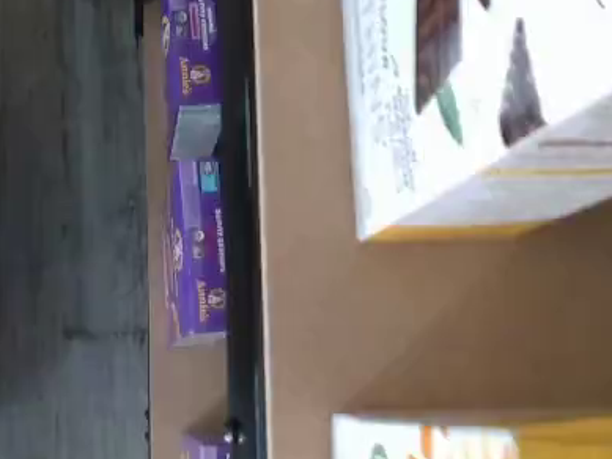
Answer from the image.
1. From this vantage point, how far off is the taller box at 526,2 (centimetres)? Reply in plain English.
17.1 cm, roughly.
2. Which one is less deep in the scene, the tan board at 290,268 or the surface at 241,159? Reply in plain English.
That would be the tan board at 290,268.
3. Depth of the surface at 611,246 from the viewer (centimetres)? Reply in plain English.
The depth is 30.9 cm.
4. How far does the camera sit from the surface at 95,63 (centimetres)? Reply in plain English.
Estimated at 103.7 cm.
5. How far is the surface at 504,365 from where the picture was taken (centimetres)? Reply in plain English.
It's roughly 29.4 cm from the lens.
